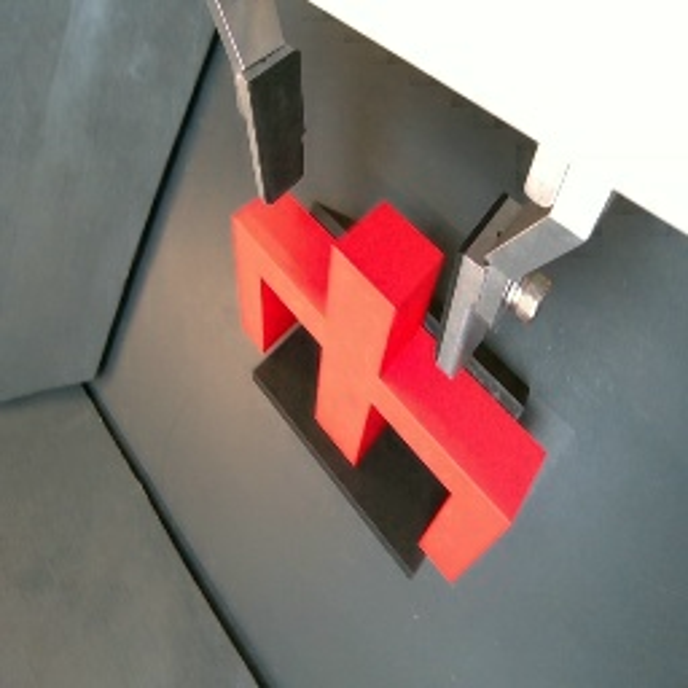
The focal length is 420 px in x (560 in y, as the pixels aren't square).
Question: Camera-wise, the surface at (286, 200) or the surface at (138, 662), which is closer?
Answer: surface at (286, 200)

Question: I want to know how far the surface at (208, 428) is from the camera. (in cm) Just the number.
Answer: 31.2

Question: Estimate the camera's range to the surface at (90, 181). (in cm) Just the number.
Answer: 30.3

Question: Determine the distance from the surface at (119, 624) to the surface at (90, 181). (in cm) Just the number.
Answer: 24.3

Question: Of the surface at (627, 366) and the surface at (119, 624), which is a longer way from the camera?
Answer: surface at (119, 624)

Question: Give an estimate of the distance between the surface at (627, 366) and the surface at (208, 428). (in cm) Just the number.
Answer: 26.3

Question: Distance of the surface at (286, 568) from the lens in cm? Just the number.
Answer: 28.4

